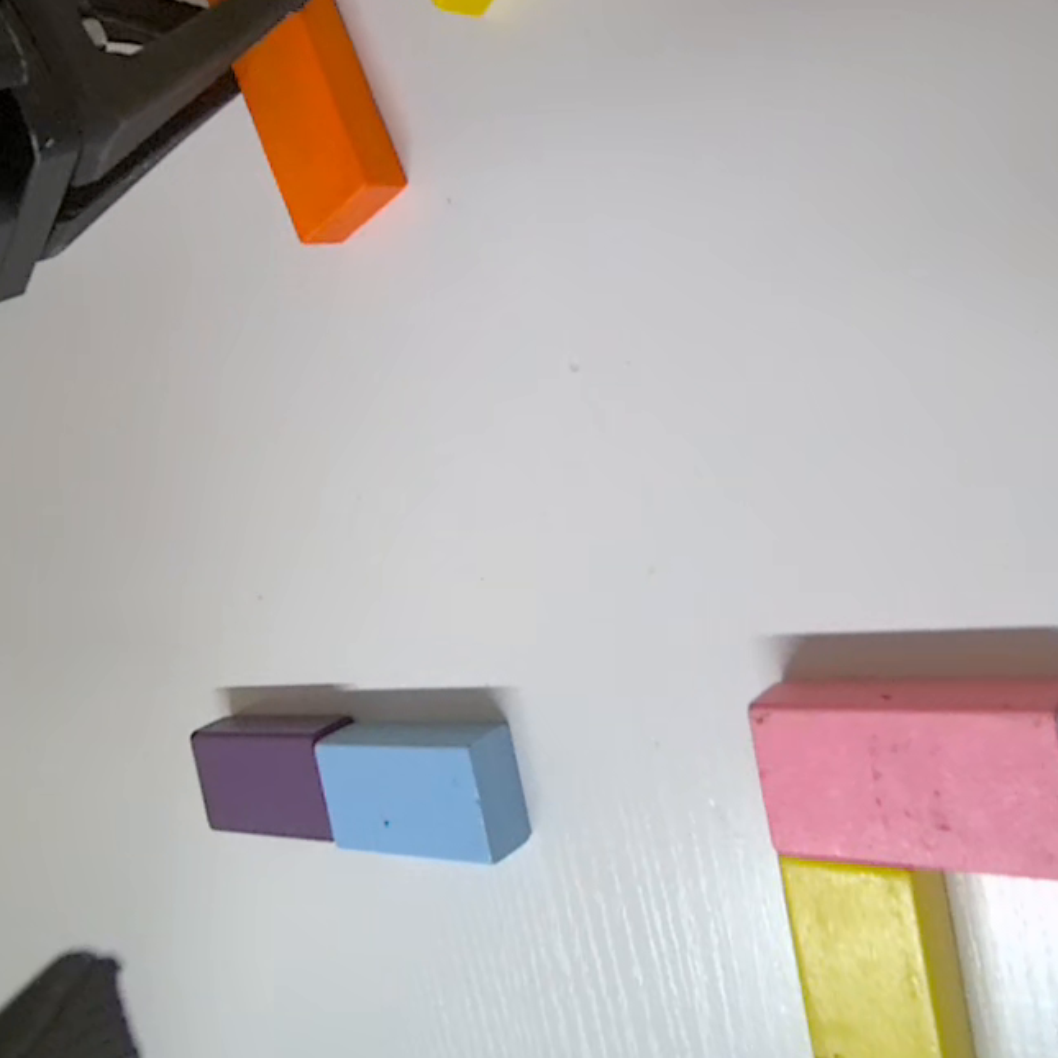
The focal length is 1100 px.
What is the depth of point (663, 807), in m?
0.248
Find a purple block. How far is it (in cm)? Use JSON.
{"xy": [255, 753], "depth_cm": 30.8}
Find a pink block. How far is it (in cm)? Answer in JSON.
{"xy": [911, 773], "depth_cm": 19.8}
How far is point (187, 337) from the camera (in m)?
0.322
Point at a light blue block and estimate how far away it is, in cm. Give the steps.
Pixel: (419, 779)
Opposite edges: (423, 724), (423, 855)
Size in the image = 855 - 724 = 131 px
Real size: about 3.1 cm
Depth = focal length * real size / size in the image = 1100 * 3.1 / 131 = 26.0 cm
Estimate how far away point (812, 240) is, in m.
0.211
